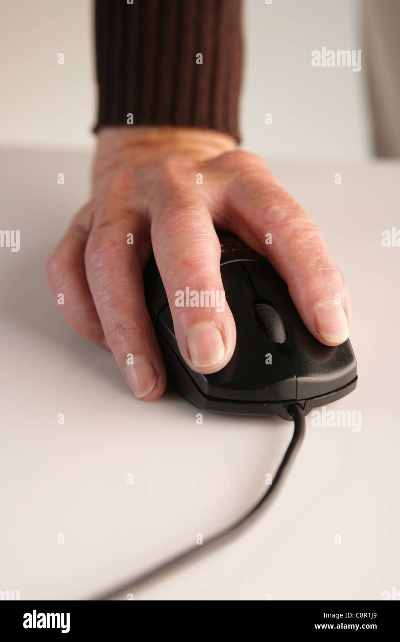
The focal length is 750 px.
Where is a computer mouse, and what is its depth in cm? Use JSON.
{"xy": [258, 348], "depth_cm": 24.3}
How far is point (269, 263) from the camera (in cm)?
27.9
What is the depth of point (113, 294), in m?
0.274
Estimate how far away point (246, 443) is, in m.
0.238
